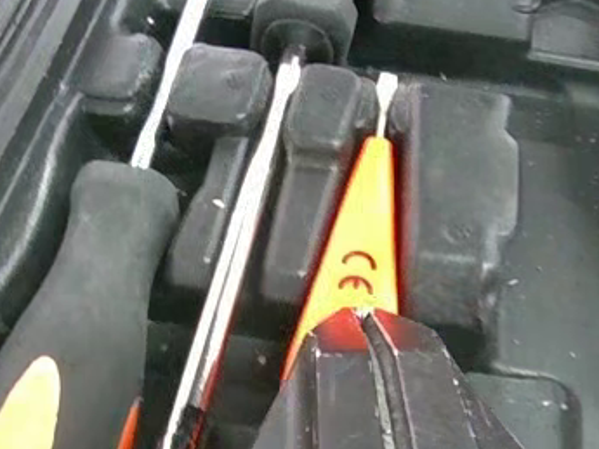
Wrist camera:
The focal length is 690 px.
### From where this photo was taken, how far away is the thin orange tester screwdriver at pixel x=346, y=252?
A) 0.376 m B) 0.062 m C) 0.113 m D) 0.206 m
C) 0.113 m

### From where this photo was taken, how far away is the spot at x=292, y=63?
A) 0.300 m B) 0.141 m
B) 0.141 m

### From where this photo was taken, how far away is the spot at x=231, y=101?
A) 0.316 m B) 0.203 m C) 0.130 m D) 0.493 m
C) 0.130 m

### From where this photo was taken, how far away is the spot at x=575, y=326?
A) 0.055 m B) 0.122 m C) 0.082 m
B) 0.122 m

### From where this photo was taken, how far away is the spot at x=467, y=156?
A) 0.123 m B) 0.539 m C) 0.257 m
A) 0.123 m

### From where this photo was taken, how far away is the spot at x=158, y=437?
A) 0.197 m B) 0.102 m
B) 0.102 m

